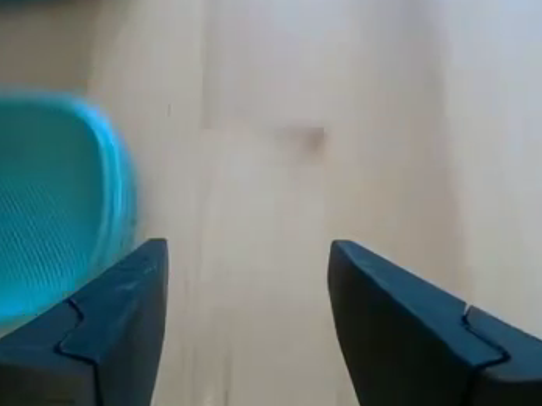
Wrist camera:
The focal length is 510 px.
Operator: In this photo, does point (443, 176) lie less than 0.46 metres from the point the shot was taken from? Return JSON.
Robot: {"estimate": true}
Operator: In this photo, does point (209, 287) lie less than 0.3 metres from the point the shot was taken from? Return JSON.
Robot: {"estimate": true}
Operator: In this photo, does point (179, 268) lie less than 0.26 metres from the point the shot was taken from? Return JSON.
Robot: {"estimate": true}
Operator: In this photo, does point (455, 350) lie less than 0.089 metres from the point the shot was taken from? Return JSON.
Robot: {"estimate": true}
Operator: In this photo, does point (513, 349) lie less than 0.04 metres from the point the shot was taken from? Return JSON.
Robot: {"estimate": false}
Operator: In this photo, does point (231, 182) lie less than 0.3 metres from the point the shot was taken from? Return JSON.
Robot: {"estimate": true}
